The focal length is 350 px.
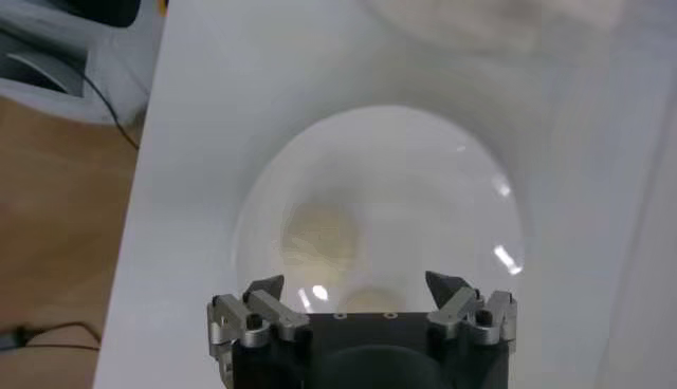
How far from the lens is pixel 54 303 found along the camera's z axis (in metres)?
1.054

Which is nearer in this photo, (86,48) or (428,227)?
(428,227)

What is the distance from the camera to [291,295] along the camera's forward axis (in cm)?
36.7

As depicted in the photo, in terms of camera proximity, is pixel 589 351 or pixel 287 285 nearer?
pixel 287 285

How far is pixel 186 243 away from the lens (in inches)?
13.67

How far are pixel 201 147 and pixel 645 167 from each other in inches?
20.82

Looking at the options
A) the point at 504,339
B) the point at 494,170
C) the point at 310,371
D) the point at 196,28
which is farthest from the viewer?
the point at 494,170

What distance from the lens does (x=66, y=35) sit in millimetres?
762

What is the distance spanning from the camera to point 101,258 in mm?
1067

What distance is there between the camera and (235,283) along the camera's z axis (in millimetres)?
351

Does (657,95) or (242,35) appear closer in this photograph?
(242,35)

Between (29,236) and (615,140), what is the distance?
1416 mm

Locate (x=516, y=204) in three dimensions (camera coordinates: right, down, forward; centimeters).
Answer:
(20.5, 0.4, 40.6)

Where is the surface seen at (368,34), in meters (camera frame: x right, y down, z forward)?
(0.029, -0.174, 0.363)

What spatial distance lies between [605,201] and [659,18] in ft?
0.753

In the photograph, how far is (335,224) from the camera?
369mm

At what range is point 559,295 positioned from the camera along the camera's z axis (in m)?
0.427

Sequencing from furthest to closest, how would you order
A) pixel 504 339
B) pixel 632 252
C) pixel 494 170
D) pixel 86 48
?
1. pixel 86 48
2. pixel 632 252
3. pixel 494 170
4. pixel 504 339

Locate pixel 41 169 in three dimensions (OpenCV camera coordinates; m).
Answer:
(-0.886, -0.093, 1.020)

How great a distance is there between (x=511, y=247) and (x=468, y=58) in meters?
0.219

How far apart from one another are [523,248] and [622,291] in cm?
16.7

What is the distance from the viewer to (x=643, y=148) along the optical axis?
0.431m

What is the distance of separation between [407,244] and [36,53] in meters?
0.931
